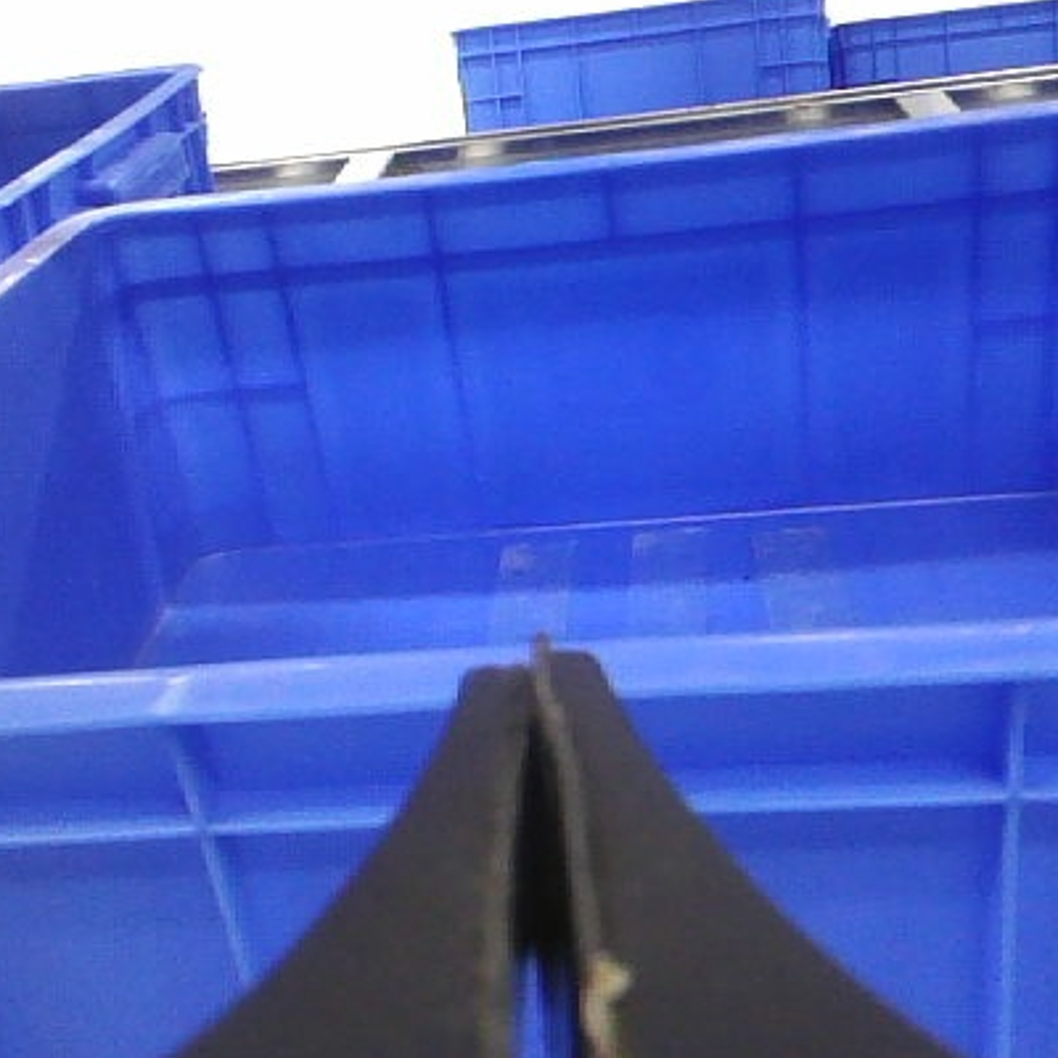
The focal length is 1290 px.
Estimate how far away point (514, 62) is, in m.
1.418
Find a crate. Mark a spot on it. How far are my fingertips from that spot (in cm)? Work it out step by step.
Where the fingertips would meet: at (533, 755), depth ~ 11.7 cm
Crate: at (747, 46), depth ~ 139.1 cm
Forward = object depth - fingertip depth = 139.1 - 11.7 = 127.4 cm
Right of the fingertips ~ 23.7 cm
Down from the fingertips ~ -41.4 cm
Distance = sqrt(forward**2 + right**2 + down**2) = sqrt(127.4**2 + 23.7**2 + (-41.4)**2) = 136.0 cm
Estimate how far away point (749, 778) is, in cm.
22.3
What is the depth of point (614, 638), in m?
0.474
